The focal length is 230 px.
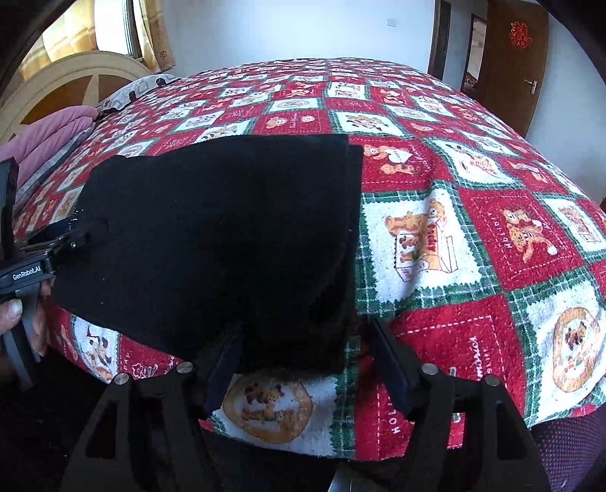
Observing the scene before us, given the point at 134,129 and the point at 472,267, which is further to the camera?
the point at 134,129

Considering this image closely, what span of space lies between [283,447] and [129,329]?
0.12 metres

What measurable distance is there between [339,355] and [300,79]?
2.041 ft

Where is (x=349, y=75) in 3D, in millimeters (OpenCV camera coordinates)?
(127, -540, 508)

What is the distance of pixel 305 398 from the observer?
0.317ft

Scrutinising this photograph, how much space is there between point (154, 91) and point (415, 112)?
4.226ft

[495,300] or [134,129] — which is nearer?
[495,300]

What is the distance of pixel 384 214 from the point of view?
145 millimetres

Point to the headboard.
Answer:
(76, 80)

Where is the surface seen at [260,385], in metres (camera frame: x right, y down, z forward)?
(-0.023, 0.063, 0.104)

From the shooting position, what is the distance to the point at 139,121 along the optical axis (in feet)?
1.34

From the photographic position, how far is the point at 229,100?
1.325 ft

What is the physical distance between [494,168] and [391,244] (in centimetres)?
17.0

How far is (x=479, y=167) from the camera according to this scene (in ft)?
0.54

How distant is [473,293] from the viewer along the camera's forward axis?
101mm

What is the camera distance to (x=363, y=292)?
0.391 feet

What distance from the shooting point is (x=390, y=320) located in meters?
0.11
